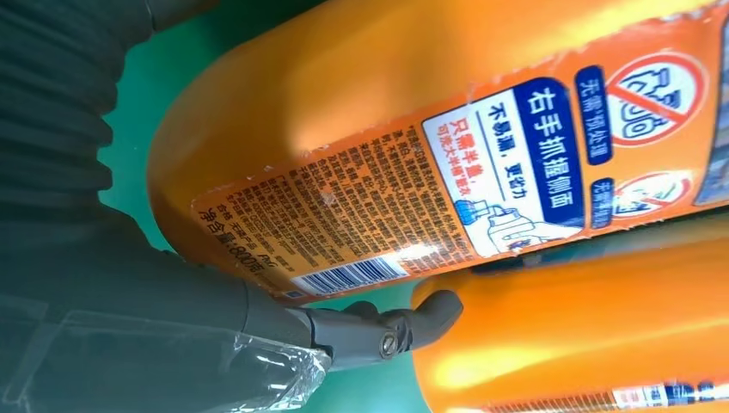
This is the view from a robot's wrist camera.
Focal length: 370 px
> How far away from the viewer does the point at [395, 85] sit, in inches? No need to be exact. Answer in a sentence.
From the viewpoint of this photo, the point at [395, 85] is 3 inches away.
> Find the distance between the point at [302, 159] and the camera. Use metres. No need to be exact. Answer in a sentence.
The camera sees the point at [302, 159] at a depth of 0.09 metres.
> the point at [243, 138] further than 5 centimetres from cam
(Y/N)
Y
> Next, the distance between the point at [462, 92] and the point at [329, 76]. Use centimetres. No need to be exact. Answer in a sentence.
The distance of the point at [462, 92] from the point at [329, 76] is about 3 centimetres.
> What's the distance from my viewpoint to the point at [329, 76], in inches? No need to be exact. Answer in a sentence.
From the viewpoint of this photo, the point at [329, 76] is 3 inches away.
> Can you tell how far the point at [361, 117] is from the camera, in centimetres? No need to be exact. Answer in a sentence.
Looking through the camera, the point at [361, 117] is about 8 centimetres away.
